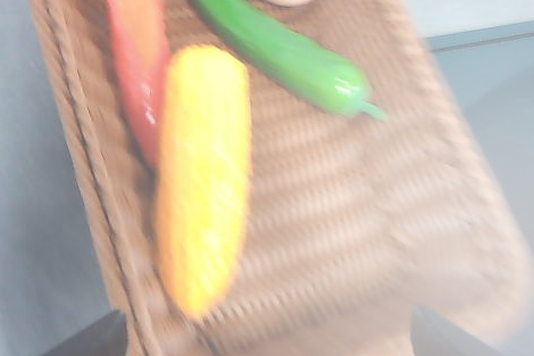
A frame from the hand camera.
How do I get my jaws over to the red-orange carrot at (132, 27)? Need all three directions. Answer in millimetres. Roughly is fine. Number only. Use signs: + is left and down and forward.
76, -59, 191
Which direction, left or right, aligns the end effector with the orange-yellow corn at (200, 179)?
left
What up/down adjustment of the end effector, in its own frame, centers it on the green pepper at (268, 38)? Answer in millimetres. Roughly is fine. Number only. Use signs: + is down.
-52
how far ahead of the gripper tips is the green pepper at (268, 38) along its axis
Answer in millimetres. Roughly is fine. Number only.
221
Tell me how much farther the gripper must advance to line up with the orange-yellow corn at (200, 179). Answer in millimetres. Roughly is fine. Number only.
136
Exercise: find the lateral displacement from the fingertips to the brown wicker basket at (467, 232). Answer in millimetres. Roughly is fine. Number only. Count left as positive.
-105
